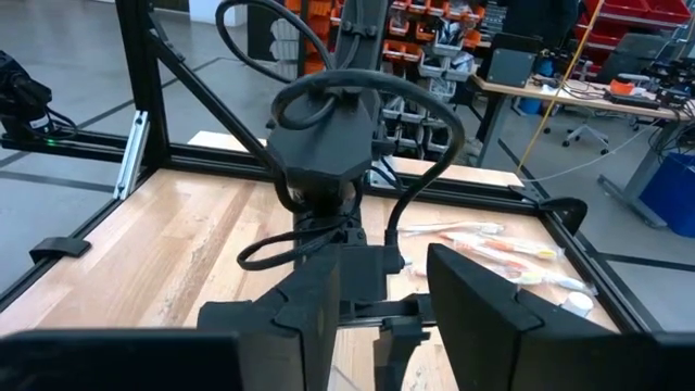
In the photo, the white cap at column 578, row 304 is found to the right of the gripper.
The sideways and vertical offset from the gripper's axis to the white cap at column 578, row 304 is 22.2cm right and 17.2cm down.
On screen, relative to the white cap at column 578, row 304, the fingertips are higher.
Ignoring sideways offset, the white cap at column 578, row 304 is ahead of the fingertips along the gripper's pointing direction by 20.0cm.
